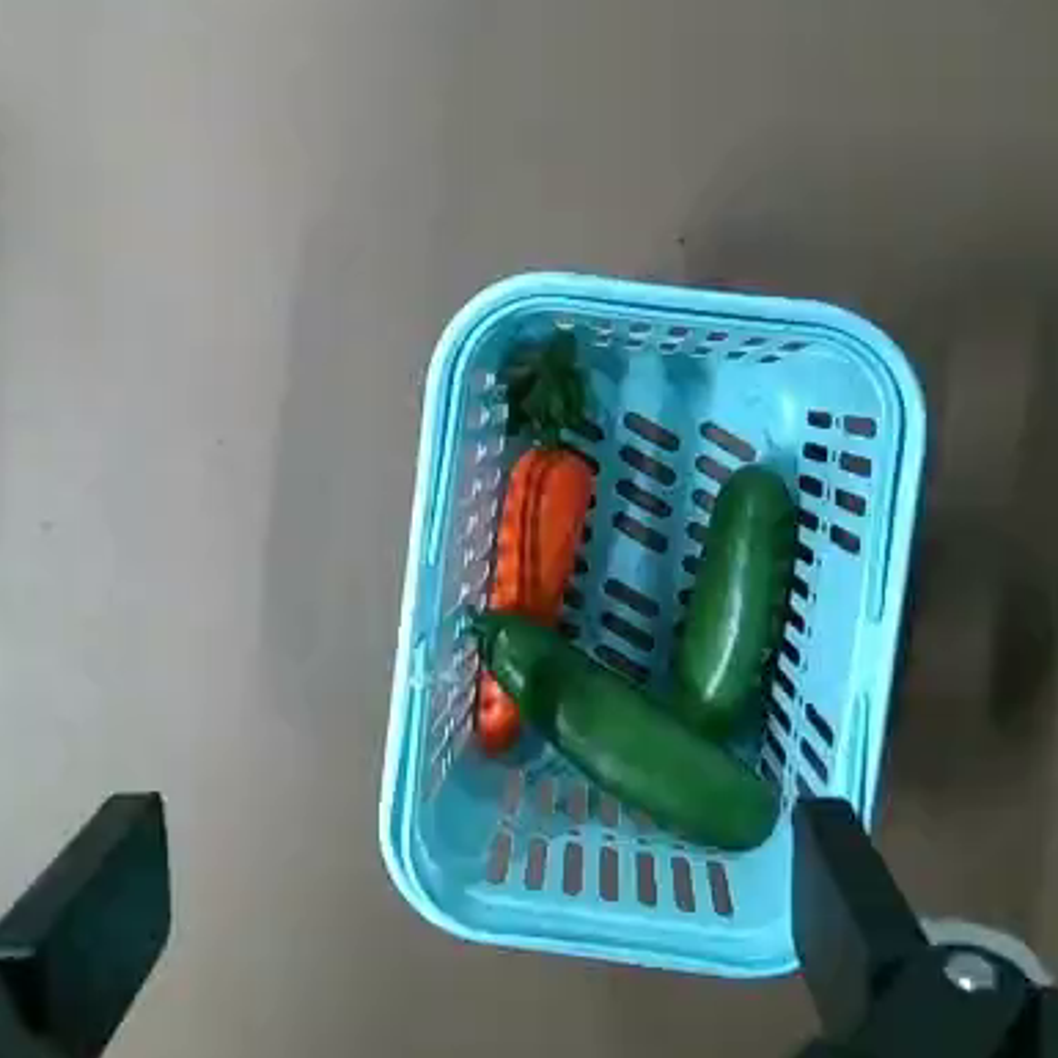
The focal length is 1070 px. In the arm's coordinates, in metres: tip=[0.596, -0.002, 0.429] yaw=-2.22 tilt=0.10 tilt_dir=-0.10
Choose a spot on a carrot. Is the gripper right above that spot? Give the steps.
Carrot: at (537, 537)
Going straight down, the gripper lands at: (572, 518)
Error right in the picture ~ -0.018 m
Error up in the picture ~ -0.010 m
Picture right, in the arm's axes = (cos(yaw), sin(yaw)) = (cos(-2.22), sin(-2.22)) = (-0.605, -0.797)
Picture up, in the arm's axes = (-sin(yaw), cos(yaw)) = (0.797, -0.605)
Move = error right * picture right + error up * picture up = -0.018 * (-0.605, -0.797) + (-0.010) * (0.797, -0.605) = (0.003, 0.020) m
New position = tip + move = (0.596, -0.002) + (0.003, 0.020) = (0.599, 0.018) m
Distance to move = sqrt(0.003**2 + 0.020**2) = 0.02022 m
Lined up (within 0.02 m)? 0.02022 >= 0.02, so no
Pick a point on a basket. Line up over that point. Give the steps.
Basket: at (666, 306)
Going straight down, the gripper lands at: (572, 518)
Error right in the picture ~ 0.042 m
Error up in the picture ~ 0.096 m
Picture right, in the arm's axes = (cos(yaw), sin(yaw)) = (cos(-2.22), sin(-2.22)) = (-0.605, -0.797)
Picture up, in the arm's axes = (-sin(yaw), cos(yaw)) = (0.797, -0.605)
Move = error right * picture right + error up * picture up = 0.042 * (-0.605, -0.797) + 0.096 * (0.797, -0.605) = (0.051, -0.092) m
New position = tip + move = (0.596, -0.002) + (0.051, -0.092) = (0.647, -0.094) m
Distance to move = sqrt(0.051**2 + (-0.092)**2) = 0.105 m
Lined up before moving (within 0.02 m)? 0.105 >= 0.02, so no
